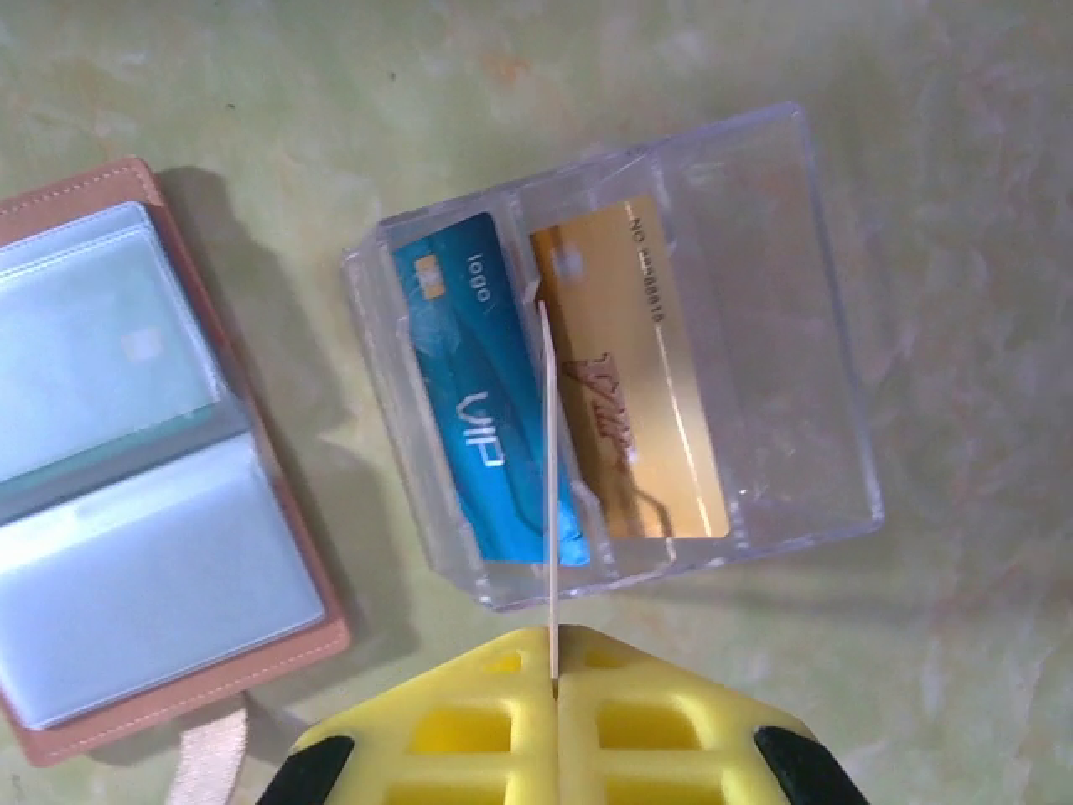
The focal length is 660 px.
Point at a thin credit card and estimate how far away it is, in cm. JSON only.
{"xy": [478, 373], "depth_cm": 17.4}
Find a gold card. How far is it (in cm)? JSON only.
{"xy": [627, 373], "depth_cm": 16.5}
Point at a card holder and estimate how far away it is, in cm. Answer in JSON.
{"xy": [165, 587], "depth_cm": 19.2}
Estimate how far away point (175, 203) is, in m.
0.192
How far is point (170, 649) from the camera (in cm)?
19.5
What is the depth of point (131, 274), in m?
0.182
